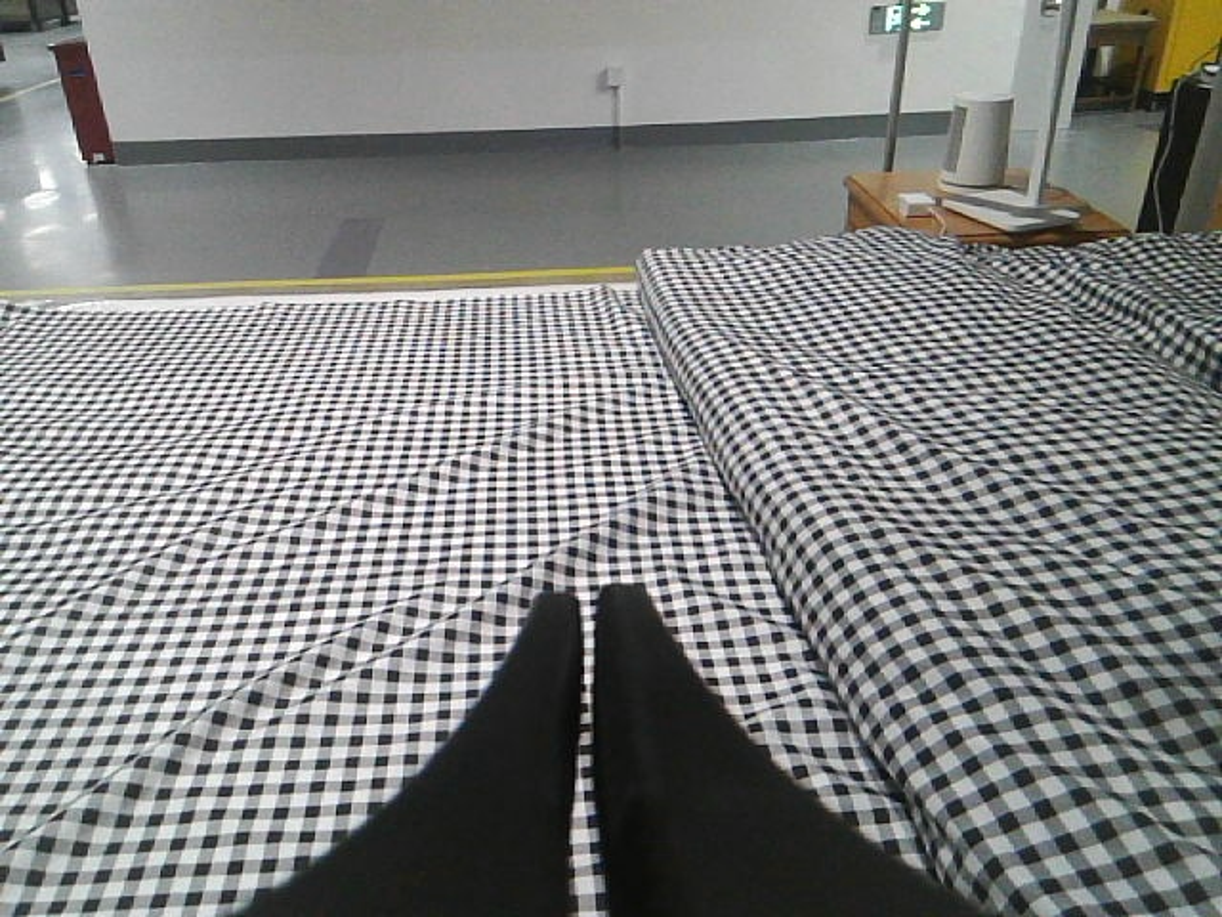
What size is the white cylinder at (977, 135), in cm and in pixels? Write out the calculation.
Real size ≈ 17.9 cm
Edges: (972, 186), (982, 93)
Size in pixels = √((982 - 972)² + (186 - 93)²) = 94 px
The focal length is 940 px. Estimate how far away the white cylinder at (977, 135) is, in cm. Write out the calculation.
Distance from the camera = focal length · real size / size in pixels = 940 · 17.9 / 94 = 179.0 cm
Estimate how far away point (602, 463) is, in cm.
102.9
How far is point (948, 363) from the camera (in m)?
1.035
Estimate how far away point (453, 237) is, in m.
3.525
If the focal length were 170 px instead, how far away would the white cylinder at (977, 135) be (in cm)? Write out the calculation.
Distance from the camera = focal length · real size / size in pixels = 170 · 17.9 / 94 = 32.4 cm
